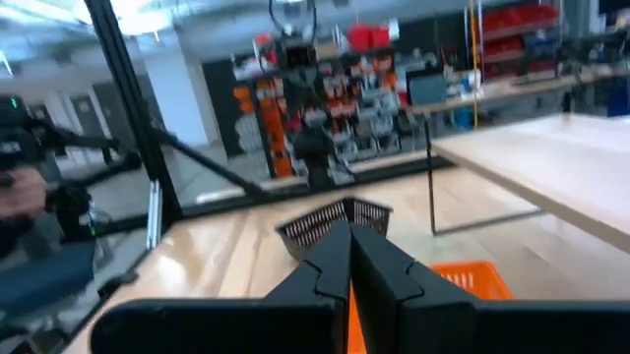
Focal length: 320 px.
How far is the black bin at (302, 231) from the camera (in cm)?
48.6
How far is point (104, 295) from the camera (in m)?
0.509
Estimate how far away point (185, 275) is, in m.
0.518
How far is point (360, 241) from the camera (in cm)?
8.4
